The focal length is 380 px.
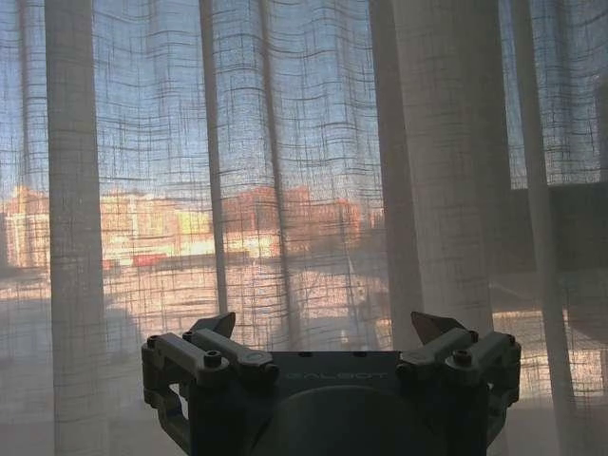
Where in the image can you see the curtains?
(284, 171)

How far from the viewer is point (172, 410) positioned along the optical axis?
0.507 ft
